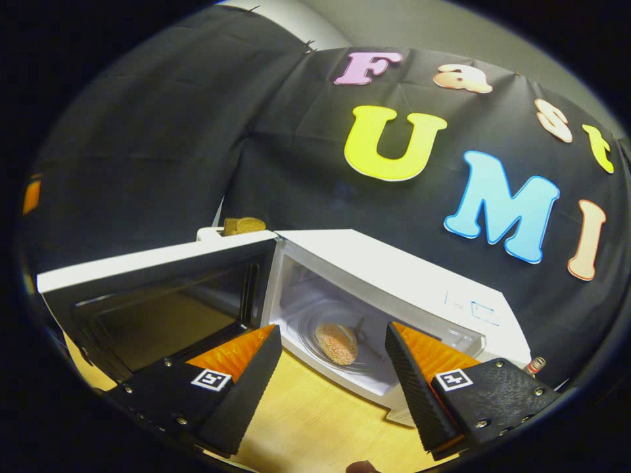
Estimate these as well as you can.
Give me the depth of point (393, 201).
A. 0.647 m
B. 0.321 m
A. 0.647 m
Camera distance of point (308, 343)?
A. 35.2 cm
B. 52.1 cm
A. 35.2 cm
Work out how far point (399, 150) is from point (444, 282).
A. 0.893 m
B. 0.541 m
B. 0.541 m
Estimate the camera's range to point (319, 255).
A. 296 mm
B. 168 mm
A. 296 mm
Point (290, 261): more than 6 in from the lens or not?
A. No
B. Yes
B. Yes
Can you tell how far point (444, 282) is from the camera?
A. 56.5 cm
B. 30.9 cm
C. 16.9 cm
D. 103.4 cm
B. 30.9 cm
